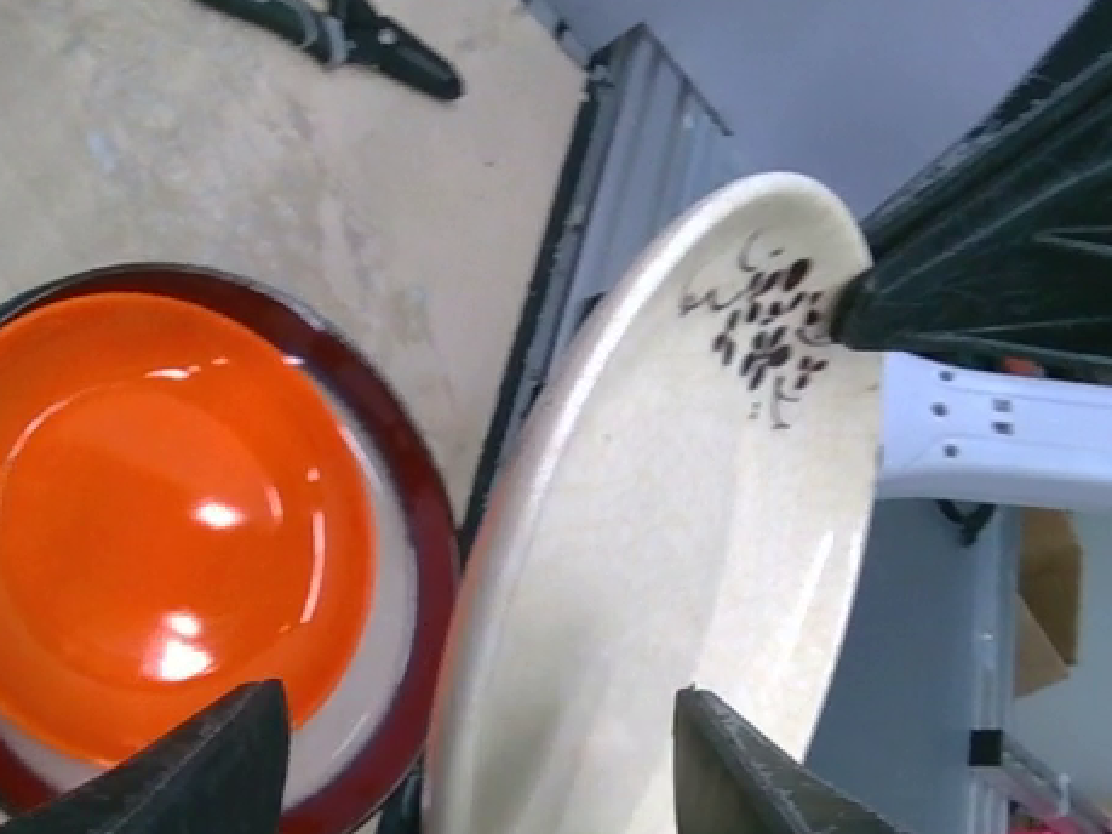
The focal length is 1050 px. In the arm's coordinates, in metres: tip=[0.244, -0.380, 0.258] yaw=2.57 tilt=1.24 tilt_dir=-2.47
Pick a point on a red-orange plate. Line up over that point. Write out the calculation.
Red-orange plate: pixel (134, 507)
Spot straight below the gripper: (477, 703)
Error right in the picture ≈ 0.031 m (measured in the arm's xy plane; from this camera angle, the point appears left of the landing spot)
Error up in the picture ≈ 0.079 m
Picture right, in the arm's axes = (cos(yaw), sin(yaw)) = (cos(2.57), sin(2.57)) = (-0.841, 0.541)
Picture up, in the arm's axes = (-sin(yaw), cos(yaw)) = (-0.541, -0.841)
Move = error right × picture right + error up × picture up = 0.031 × (-0.841, 0.541) + 0.079 × (-0.541, -0.841) = (-0.069, -0.050) m
Target = tip + move = (0.244, -0.380) + (-0.069, -0.050) = (0.175, -0.430) m
Length of the move = √((-0.069)² + (-0.050)²) = 0.085 m
Lined up before the move (within 0.02 m)? 0.085 ≥ 0.02, so no
